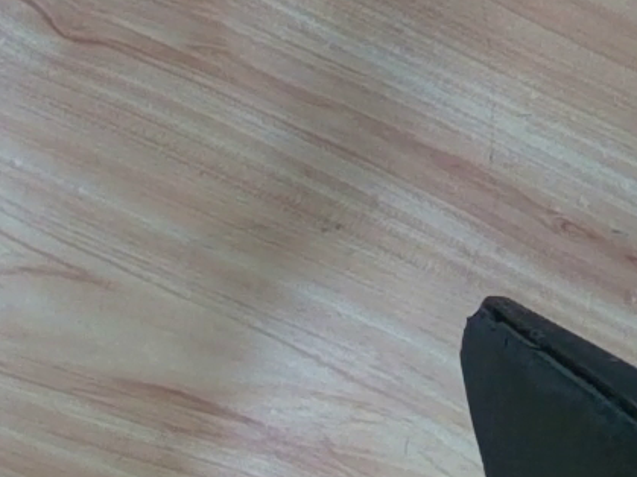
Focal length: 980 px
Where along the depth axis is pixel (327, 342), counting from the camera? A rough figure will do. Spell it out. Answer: Twenty-nine centimetres.
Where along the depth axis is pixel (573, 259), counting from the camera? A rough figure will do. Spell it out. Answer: Twenty-nine centimetres.
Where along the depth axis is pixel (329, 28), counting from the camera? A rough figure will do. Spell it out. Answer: Twenty-seven centimetres.
